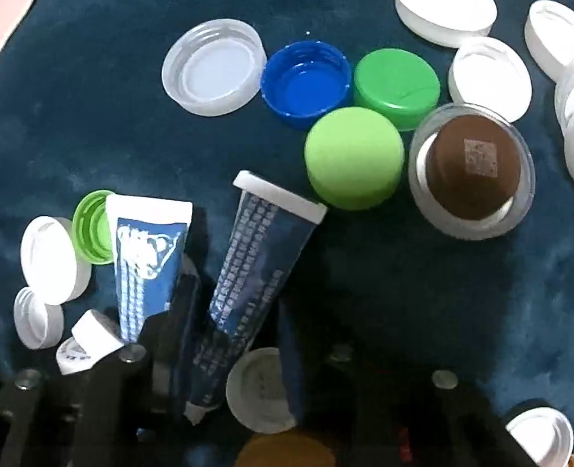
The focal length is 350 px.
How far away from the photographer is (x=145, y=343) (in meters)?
0.086

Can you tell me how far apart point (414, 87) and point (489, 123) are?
1.09 inches

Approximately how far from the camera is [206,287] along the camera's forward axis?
0.392ft

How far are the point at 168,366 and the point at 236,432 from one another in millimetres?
62

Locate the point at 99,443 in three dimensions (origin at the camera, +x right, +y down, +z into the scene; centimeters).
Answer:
(-3.3, 4.1, 5.0)

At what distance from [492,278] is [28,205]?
0.221 m

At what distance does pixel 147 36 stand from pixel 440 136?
0.147 metres

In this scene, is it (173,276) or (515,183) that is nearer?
(515,183)

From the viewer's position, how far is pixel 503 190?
0.085 metres

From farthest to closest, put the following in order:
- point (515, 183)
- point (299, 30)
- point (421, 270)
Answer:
point (299, 30)
point (421, 270)
point (515, 183)

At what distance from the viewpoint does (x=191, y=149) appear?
0.127 metres

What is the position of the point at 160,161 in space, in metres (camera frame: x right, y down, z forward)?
(-0.051, -0.029, 0.131)

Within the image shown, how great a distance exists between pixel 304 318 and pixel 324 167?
0.144ft

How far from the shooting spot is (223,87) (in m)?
0.119

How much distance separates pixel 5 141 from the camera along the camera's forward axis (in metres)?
0.168

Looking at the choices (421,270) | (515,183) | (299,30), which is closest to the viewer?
(515,183)

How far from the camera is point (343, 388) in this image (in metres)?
0.076

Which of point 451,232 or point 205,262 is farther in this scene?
point 205,262

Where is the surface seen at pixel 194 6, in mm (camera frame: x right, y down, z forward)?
(-43, -114, 142)

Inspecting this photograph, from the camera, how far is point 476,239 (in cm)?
9.2

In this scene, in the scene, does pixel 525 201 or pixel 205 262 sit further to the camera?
pixel 205 262

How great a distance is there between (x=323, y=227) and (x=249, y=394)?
2.39 inches

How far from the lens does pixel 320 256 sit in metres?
0.113
